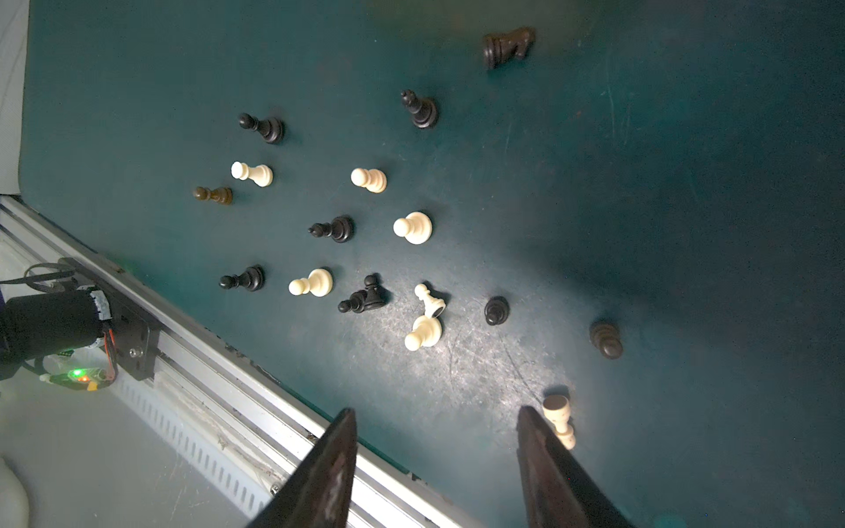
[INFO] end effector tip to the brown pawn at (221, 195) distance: 28.4 cm
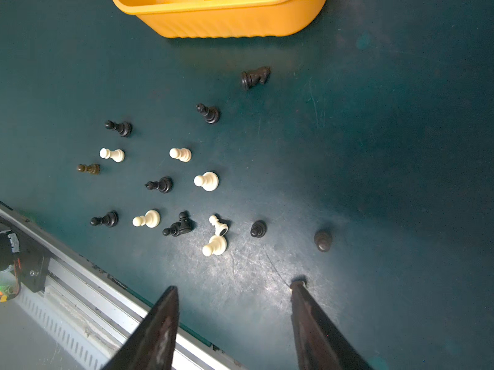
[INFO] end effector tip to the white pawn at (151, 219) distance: 20.4 cm
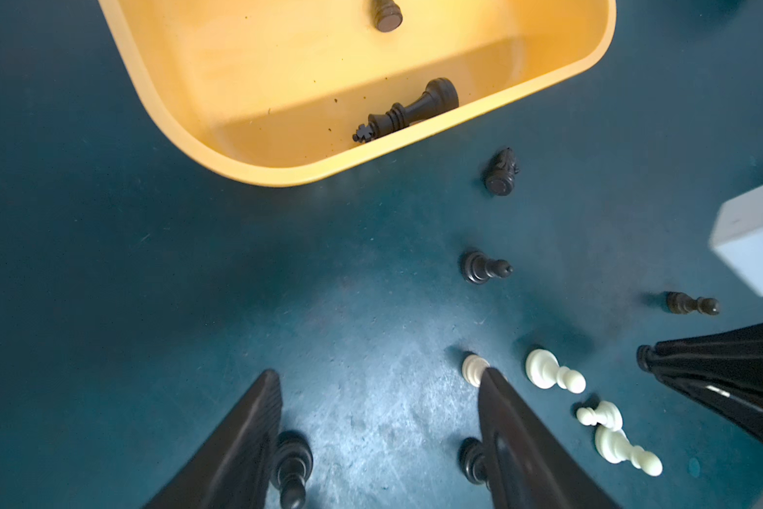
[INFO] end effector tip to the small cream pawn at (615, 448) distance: 20.5 cm
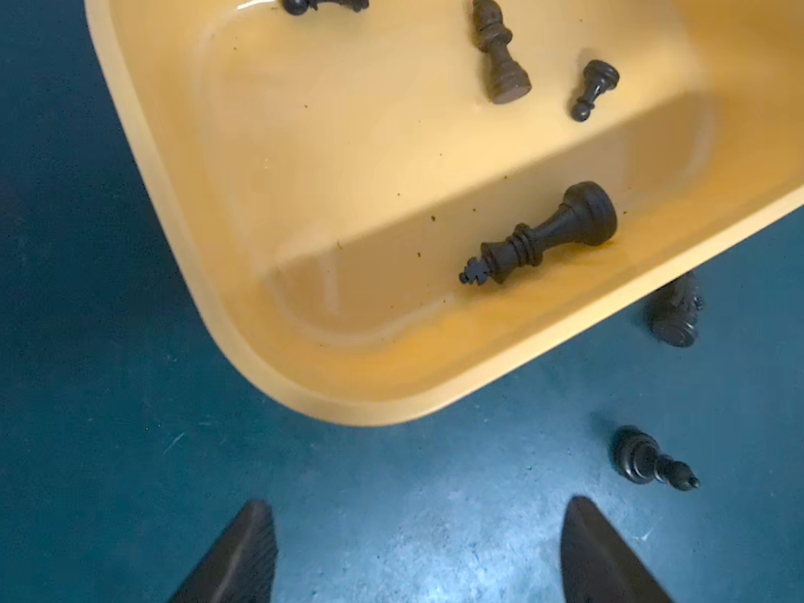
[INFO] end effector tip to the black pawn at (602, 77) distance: 18.9 cm
